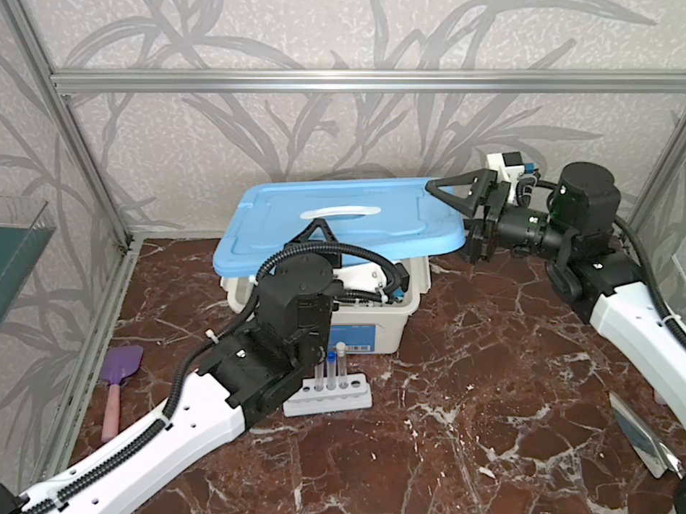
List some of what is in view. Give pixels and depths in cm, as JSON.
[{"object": "test tube cork stopper", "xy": [340, 345], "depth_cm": 86.2}]
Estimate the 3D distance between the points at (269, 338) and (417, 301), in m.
0.421
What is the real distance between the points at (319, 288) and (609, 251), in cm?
37.2
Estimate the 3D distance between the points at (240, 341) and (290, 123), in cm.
64.7
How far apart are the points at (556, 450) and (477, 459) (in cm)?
14.1
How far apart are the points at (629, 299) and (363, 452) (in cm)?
52.6
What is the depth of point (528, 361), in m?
1.032
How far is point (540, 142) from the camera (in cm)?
111.3
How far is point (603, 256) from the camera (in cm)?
61.8
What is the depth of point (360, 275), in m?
0.617
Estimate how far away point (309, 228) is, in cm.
68.4
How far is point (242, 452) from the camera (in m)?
0.920
